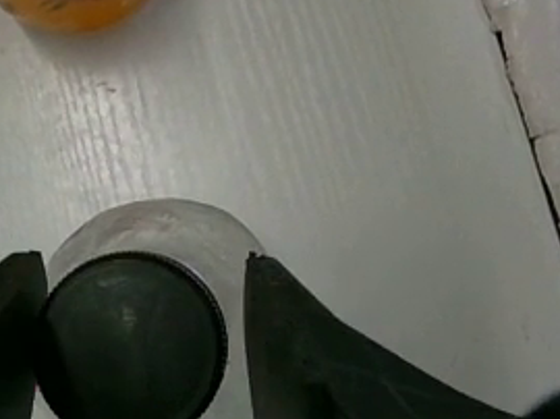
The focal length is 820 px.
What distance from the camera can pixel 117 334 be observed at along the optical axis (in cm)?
12.9

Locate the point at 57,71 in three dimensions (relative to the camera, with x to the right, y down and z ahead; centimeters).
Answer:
(-7.4, -4.6, 26.2)

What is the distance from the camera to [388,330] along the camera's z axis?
0.26 metres

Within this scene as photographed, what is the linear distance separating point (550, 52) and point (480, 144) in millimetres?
37

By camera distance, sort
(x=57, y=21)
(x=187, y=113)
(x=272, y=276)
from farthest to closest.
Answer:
(x=187, y=113) → (x=57, y=21) → (x=272, y=276)

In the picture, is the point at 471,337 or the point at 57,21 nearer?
the point at 57,21

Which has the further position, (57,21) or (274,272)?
(57,21)

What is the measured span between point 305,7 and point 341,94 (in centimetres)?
3.1

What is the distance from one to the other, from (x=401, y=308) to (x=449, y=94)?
0.230 feet

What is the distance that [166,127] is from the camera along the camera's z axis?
263mm

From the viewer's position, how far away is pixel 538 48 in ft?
0.88

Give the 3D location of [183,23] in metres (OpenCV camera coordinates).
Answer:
(-0.032, -0.061, 0.265)

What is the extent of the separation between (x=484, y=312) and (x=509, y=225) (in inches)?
1.13

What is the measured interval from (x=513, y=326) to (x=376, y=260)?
1.84 inches

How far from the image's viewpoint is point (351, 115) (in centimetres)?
26.7

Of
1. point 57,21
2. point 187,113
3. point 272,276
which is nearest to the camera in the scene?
point 272,276

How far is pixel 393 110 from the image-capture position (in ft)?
0.88

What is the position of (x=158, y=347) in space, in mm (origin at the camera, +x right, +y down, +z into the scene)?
(-19, 22, 129)

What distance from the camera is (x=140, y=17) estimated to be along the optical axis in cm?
26.5

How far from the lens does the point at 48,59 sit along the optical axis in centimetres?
26.2

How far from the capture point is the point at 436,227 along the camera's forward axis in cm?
26.7

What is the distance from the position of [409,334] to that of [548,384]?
4.5cm

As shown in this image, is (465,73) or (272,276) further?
(465,73)
